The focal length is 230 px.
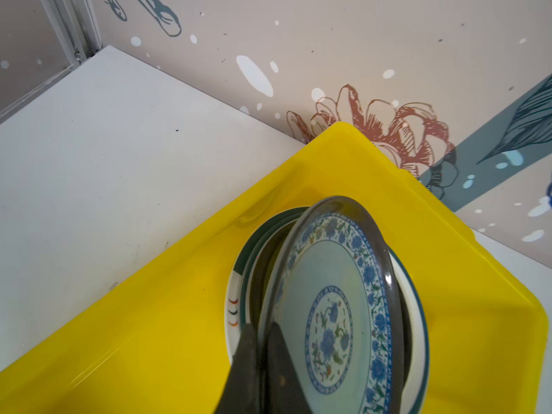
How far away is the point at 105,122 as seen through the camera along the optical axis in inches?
10.78

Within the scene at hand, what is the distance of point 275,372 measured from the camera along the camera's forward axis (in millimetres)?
70

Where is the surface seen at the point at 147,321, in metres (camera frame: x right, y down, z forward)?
(-0.114, 0.095, 0.200)

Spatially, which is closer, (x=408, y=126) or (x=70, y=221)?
(x=70, y=221)

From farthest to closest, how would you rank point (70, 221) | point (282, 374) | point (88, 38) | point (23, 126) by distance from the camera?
point (88, 38)
point (23, 126)
point (70, 221)
point (282, 374)

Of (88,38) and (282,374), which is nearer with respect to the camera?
(282,374)

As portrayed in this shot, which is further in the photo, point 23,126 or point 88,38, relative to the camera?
point 88,38

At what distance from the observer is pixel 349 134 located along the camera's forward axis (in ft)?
0.807

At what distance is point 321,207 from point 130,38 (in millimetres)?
386

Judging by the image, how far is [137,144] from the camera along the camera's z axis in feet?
0.900

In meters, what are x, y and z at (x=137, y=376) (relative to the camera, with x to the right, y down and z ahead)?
(-0.114, 0.130, 0.185)

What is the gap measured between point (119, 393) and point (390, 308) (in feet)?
0.709

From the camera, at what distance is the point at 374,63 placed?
273mm

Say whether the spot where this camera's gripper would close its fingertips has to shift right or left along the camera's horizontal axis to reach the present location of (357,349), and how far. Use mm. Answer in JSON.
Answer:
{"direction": "right", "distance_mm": 58}

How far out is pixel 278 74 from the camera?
1.017ft

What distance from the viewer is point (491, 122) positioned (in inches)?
11.34

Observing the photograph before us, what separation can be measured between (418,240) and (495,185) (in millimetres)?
189

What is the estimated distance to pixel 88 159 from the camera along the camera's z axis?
249 millimetres

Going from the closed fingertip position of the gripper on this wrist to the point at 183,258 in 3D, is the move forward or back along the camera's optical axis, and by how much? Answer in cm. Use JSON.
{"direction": "forward", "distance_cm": 4.9}

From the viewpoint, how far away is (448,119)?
11.74 inches

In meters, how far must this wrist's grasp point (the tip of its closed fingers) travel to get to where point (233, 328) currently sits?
0.104

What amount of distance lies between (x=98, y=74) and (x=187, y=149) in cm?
16.4

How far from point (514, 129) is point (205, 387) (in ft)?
1.364

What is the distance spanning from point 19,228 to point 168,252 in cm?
18.4

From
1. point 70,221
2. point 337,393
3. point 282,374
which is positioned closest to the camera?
point 282,374

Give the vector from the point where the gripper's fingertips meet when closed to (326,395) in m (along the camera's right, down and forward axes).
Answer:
(0.034, 0.048, 0.035)

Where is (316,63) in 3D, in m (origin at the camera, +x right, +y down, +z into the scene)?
(0.049, -0.166, 0.288)
